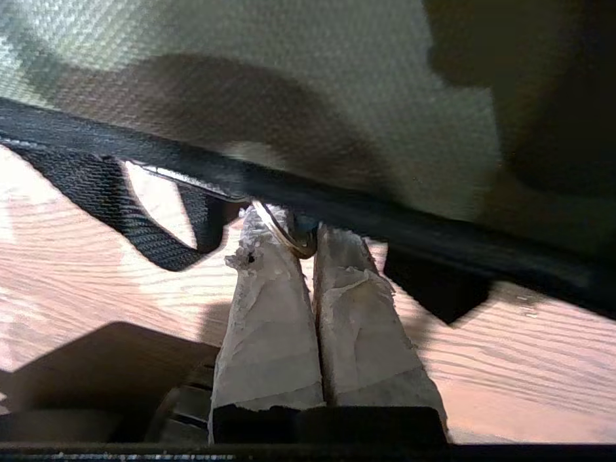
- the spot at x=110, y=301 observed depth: 0.348 m.
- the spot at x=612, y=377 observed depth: 0.299 m.
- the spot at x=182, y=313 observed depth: 0.338 m.
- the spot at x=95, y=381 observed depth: 0.407 m.
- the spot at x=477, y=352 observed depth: 0.308 m.
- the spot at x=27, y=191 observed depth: 0.307 m.
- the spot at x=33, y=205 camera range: 0.313 m.
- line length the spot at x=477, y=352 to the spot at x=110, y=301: 0.291 m.
